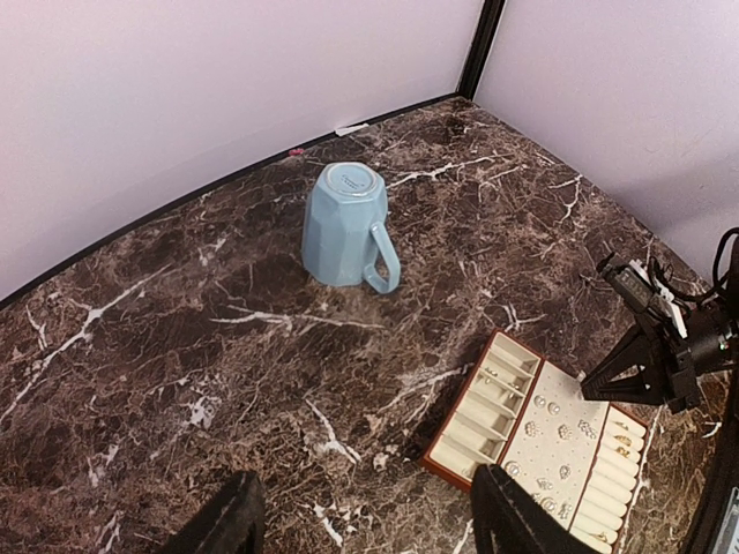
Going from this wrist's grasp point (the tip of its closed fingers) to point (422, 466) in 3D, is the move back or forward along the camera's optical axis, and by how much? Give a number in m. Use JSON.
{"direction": "forward", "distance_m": 0.216}

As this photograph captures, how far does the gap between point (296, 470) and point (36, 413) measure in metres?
0.258

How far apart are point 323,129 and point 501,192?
0.292m

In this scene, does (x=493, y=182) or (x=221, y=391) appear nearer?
(x=221, y=391)

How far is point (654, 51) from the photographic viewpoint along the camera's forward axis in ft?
1.526

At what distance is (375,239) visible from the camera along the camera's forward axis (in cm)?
35.9

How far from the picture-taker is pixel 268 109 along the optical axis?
0.494 metres

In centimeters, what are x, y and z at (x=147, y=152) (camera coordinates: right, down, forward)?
(-24.8, -14.7, 40.2)

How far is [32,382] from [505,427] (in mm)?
452

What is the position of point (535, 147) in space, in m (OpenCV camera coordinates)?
(0.327, -0.246, 0.664)

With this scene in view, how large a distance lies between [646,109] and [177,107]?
739 mm

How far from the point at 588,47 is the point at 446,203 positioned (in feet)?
1.453

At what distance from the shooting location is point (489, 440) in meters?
0.307

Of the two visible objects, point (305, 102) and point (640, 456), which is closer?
point (640, 456)

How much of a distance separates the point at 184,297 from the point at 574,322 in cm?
43.9

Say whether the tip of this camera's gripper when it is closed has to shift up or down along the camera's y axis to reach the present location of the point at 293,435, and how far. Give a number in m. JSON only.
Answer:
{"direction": "down", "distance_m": 0.078}

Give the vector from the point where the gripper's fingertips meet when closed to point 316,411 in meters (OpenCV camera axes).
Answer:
(-0.039, 0.060, 0.237)

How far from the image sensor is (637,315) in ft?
0.908

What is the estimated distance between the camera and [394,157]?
0.566 m

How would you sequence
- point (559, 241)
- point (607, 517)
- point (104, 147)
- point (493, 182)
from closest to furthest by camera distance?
point (607, 517) < point (104, 147) < point (559, 241) < point (493, 182)

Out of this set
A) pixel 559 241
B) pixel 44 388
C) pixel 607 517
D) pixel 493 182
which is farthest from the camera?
pixel 493 182

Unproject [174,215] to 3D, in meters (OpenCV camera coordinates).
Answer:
(-0.225, -0.078, 0.444)

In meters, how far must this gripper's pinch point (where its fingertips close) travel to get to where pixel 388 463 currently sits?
0.240

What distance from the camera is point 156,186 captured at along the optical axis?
0.444 meters

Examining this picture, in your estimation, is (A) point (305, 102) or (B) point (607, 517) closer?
(B) point (607, 517)

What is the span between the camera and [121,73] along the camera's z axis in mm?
315

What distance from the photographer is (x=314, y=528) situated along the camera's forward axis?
0.268m
